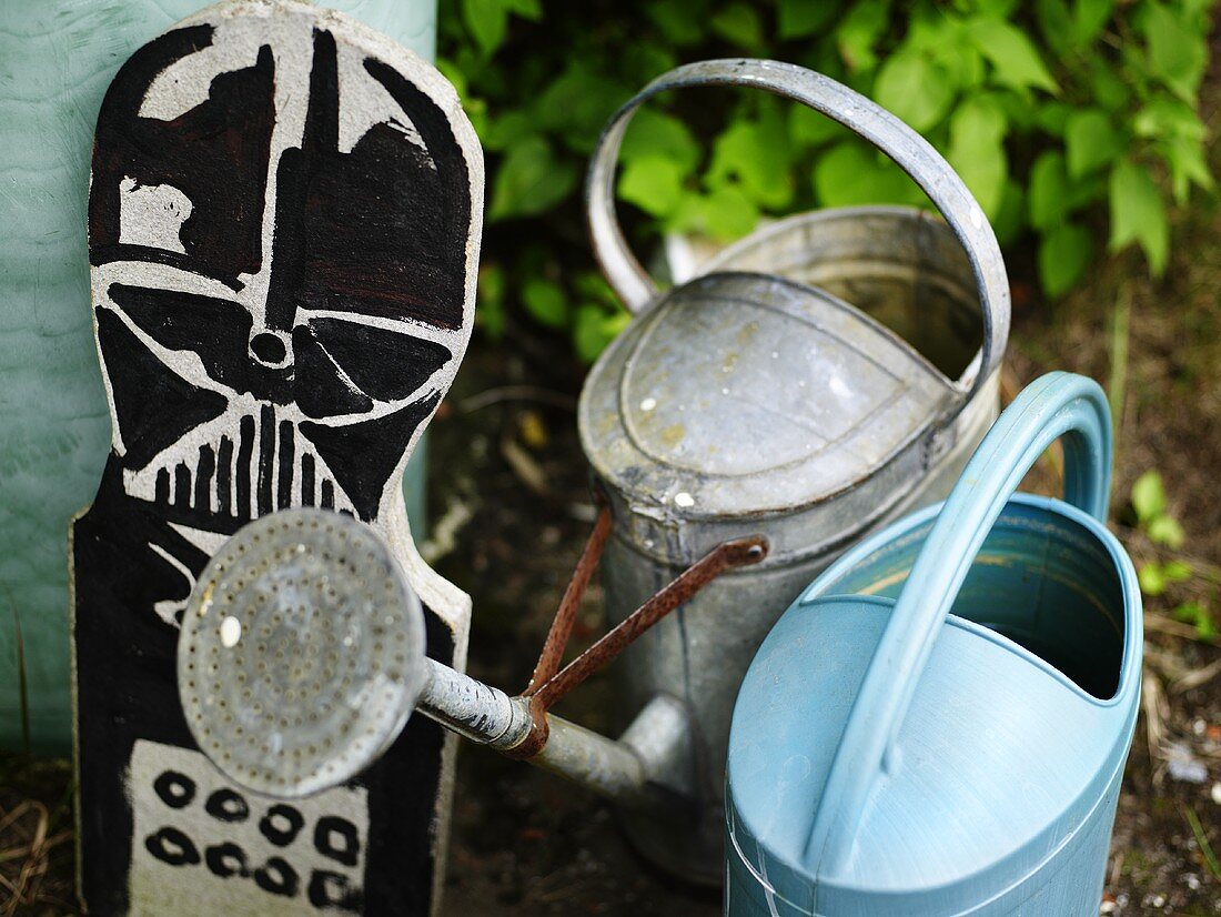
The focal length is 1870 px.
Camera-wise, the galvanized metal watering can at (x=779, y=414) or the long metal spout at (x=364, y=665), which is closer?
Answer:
The long metal spout is the nearer one.
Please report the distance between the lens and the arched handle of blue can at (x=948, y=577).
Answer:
Around 819 mm.
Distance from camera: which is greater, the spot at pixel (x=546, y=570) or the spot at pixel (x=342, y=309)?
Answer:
The spot at pixel (x=546, y=570) is farther.
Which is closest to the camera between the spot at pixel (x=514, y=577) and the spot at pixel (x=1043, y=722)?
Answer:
The spot at pixel (x=1043, y=722) is closer.
